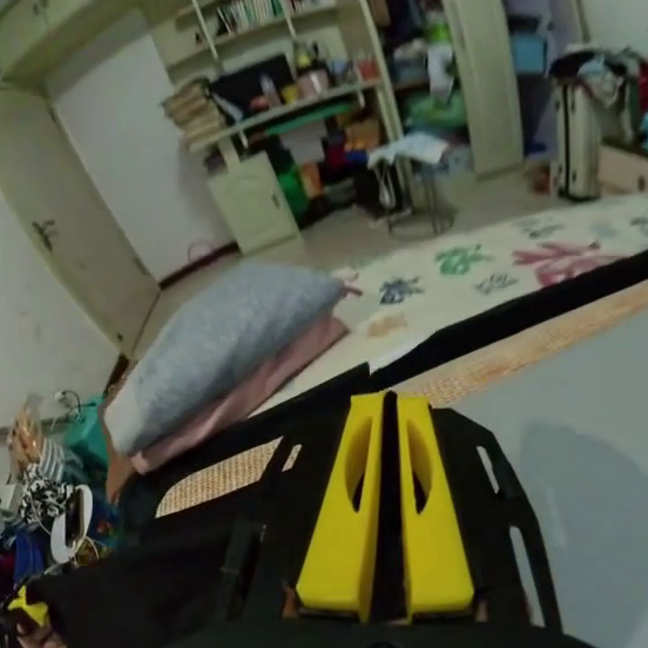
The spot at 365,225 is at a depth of 107 in.
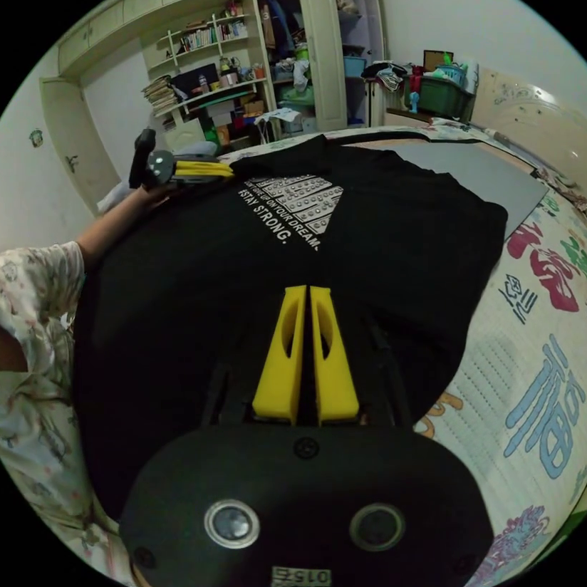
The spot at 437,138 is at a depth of 28 in.
